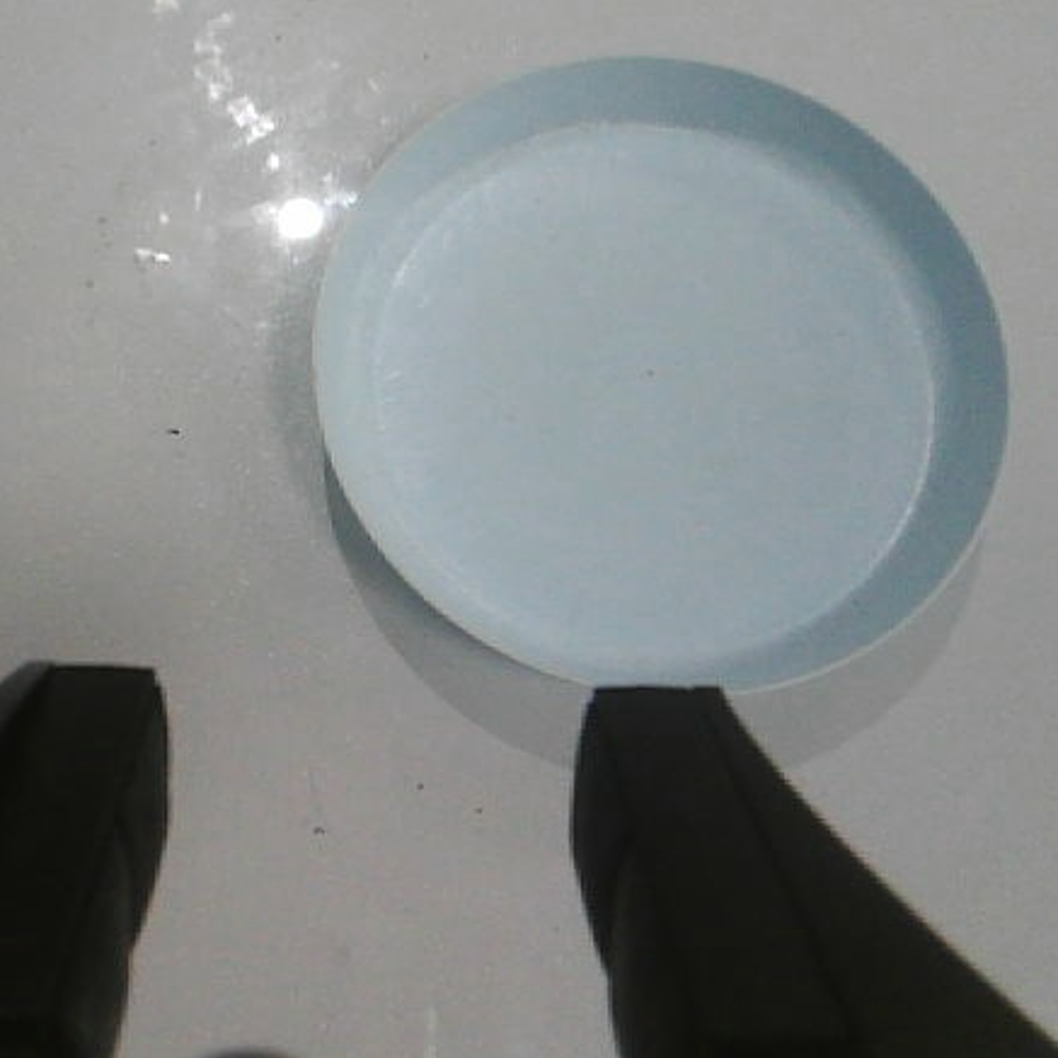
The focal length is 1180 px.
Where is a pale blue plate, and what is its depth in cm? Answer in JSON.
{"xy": [662, 383], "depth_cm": 33.5}
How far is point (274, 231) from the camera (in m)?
0.349
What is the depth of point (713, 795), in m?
0.094
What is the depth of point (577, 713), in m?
0.308
